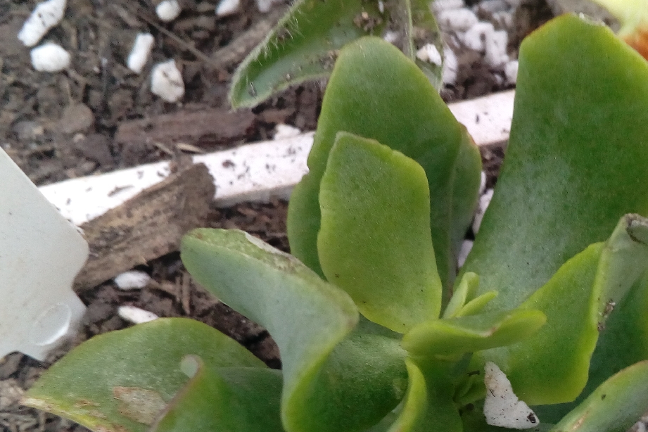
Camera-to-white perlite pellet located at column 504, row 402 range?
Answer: Approximately 11.0 centimetres
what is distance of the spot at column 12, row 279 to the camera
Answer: Approximately 12.3 centimetres
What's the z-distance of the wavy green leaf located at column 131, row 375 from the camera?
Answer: Approximately 11.4 centimetres
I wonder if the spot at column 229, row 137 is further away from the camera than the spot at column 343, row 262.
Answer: Yes
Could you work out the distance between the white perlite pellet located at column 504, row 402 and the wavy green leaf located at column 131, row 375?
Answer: Approximately 4.4 centimetres
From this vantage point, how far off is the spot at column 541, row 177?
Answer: Approximately 11.7 centimetres
